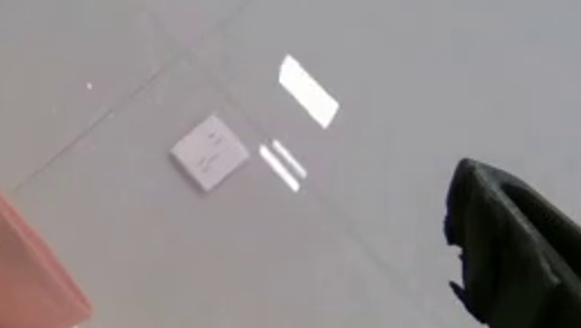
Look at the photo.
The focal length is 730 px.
depth order the spot at pixel column 280, row 309 vs the bowl seen at column 12, row 271 - farther: the spot at pixel column 280, row 309
the spot at pixel column 115, row 197 range from camera: 1.036 meters
the spot at pixel column 110, row 204 range from camera: 1.033 meters
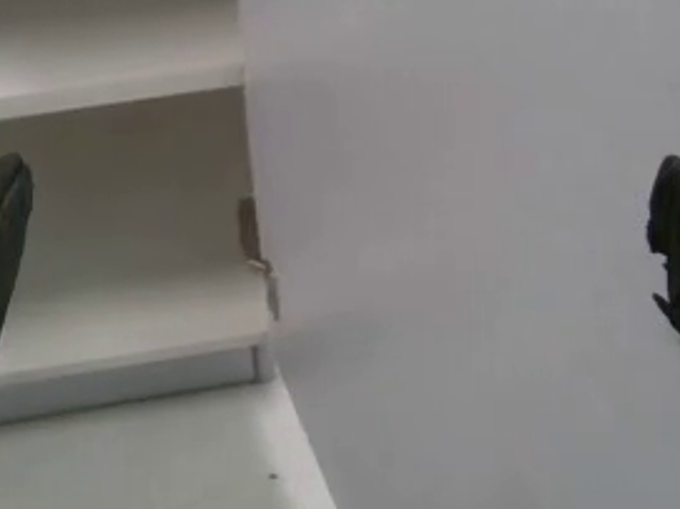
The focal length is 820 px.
depth order the spot at pixel column 269, row 154 vs the spot at pixel column 282, row 495 - farther: the spot at pixel column 282, row 495
the spot at pixel column 181, row 124 range from camera: 0.813 meters
the spot at pixel column 76, row 61 range from camera: 0.500 meters
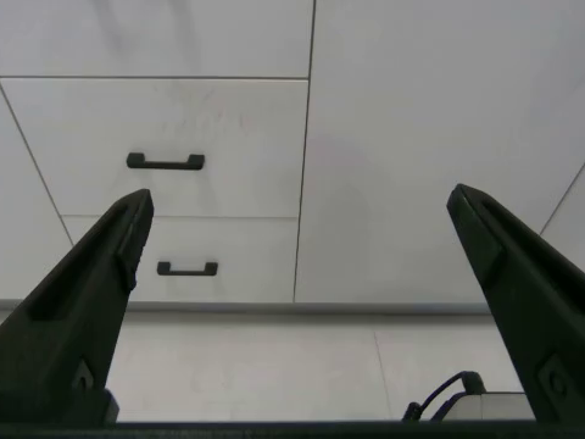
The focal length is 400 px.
depth order the spot at pixel column 201, row 79 vs the spot at pixel column 433, row 356 - farther: the spot at pixel column 433, row 356
the drawers seen at column 167, row 164 range from camera: 0.522 meters
the spot at pixel column 500, row 31 range from camera: 0.452 meters
